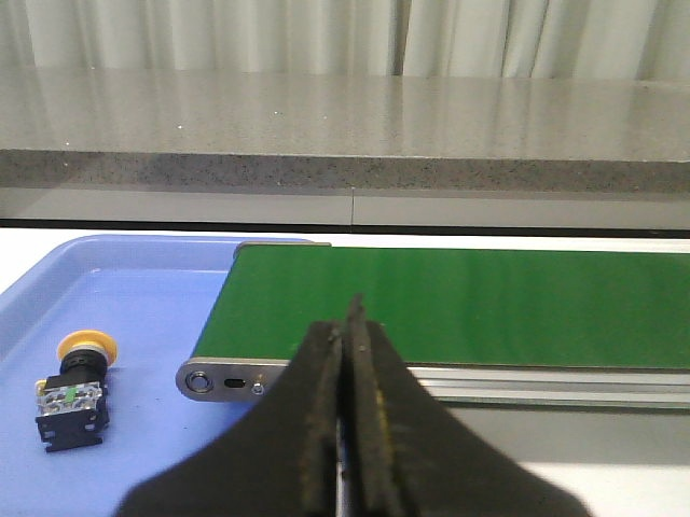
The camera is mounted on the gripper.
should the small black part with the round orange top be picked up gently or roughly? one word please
gently

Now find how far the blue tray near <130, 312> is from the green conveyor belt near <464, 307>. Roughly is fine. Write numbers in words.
two hundred eighty-six millimetres

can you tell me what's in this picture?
a dark, blurry gripper reaches toward a green conveyor-like surface with a metal edge, next to a blue tray that has a small black part with an orange top beside it or in it.

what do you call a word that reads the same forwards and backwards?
a palindrome

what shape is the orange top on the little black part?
round, like a disc

